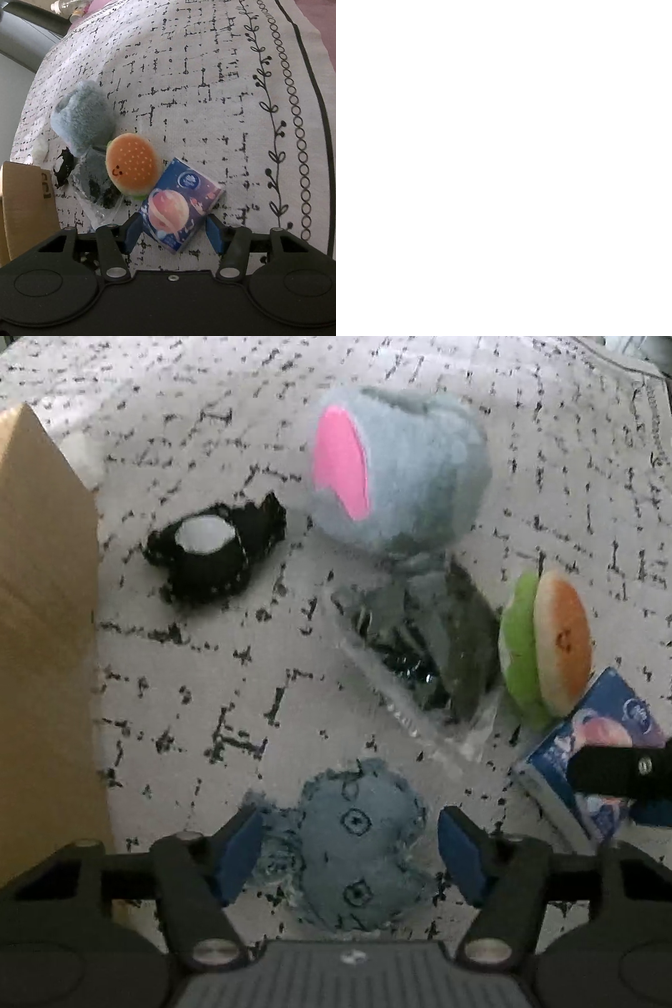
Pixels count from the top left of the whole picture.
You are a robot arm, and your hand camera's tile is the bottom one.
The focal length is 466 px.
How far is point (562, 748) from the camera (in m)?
0.165
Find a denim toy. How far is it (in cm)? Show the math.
Location: (358, 844)
Endpoints: (299, 910), (416, 790)
Size in the image = sqrt((416 - 299)^2 + (910 - 790)^2) = 168 px
Real size: about 5.6 cm
Depth = focal length * real size / size in the image = 466 * 5.6 / 168 = 15.5 cm
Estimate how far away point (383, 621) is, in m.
0.163
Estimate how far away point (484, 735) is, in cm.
18.3
